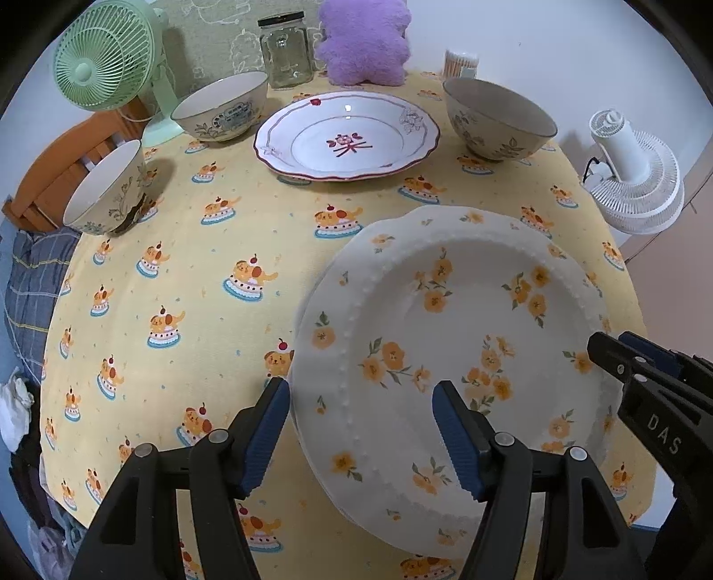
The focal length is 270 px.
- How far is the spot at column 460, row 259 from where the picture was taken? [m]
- Approximately 0.160 meters.
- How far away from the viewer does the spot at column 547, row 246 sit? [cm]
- The spot at column 547, row 246 sits about 15.3 centimeters away.
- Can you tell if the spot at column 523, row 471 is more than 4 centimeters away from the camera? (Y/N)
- Y
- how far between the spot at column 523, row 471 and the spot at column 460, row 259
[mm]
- Approximately 130 millimeters.
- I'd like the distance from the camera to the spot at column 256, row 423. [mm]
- That's 84 millimeters.
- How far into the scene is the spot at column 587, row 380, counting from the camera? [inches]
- It's 5.0 inches away.
